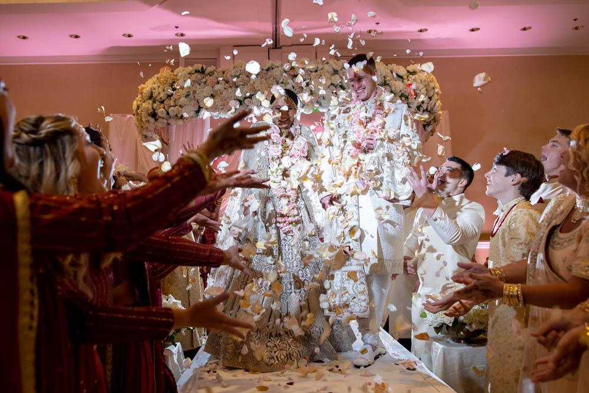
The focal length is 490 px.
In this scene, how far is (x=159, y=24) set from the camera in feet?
21.6

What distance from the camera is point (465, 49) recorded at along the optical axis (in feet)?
25.0

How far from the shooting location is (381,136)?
3.54m

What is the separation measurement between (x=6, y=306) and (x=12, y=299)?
18 millimetres

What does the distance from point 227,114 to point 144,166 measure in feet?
12.2

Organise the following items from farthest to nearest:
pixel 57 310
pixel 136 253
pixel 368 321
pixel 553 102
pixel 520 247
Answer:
pixel 553 102 → pixel 368 321 → pixel 520 247 → pixel 136 253 → pixel 57 310

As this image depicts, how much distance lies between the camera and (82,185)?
55.6 inches

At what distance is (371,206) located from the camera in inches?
138

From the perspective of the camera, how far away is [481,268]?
205cm

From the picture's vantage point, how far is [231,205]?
147 inches

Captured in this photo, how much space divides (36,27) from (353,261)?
569 cm

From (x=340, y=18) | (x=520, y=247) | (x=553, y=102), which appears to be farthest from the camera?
(x=553, y=102)

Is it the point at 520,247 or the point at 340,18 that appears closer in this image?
the point at 520,247

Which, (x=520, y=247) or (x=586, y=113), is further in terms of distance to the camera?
(x=586, y=113)

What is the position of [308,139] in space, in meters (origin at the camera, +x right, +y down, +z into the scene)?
(0.11, -0.43, 3.73)

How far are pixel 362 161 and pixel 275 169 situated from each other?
0.64 meters

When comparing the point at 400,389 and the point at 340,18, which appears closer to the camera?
the point at 400,389

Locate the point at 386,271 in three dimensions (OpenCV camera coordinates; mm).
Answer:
(647, 528, 3471)

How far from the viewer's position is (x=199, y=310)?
4.27 ft

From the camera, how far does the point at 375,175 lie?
3490 millimetres

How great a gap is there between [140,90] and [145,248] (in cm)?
269

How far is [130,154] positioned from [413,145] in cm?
502

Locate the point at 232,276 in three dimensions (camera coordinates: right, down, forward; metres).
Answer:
(-0.45, 0.58, 3.57)
